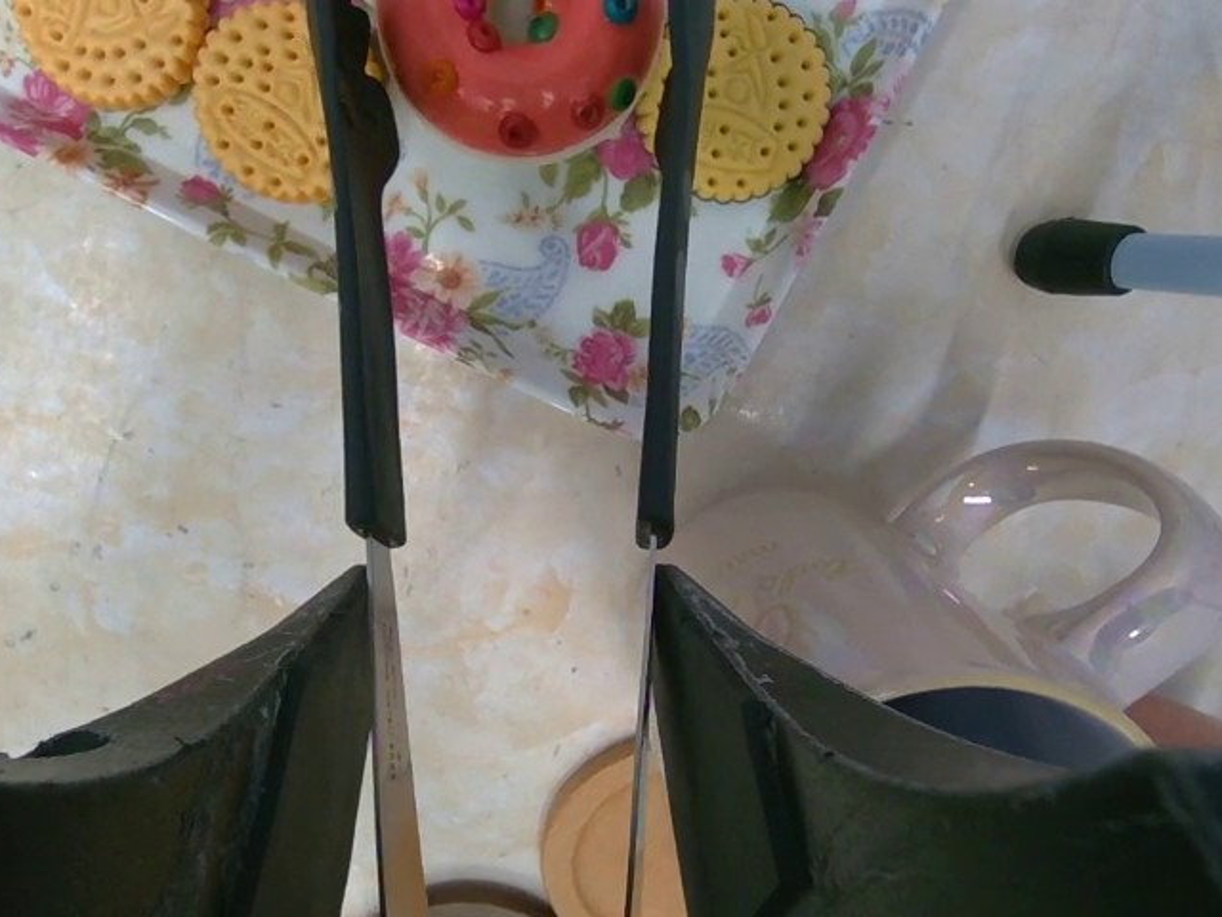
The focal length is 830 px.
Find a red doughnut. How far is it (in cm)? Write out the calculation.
Position in the image: (516, 94)
Edge pixels: (396, 79), (642, 79)
Size in pixels = 642 - 396 = 246 px
Real size ≈ 5.7 cm
Depth = focal length × real size / size in pixels = 830 × 5.7 / 246 = 19.2 cm
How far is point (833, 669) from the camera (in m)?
0.142
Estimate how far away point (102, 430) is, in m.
0.242
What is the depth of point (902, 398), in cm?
23.6
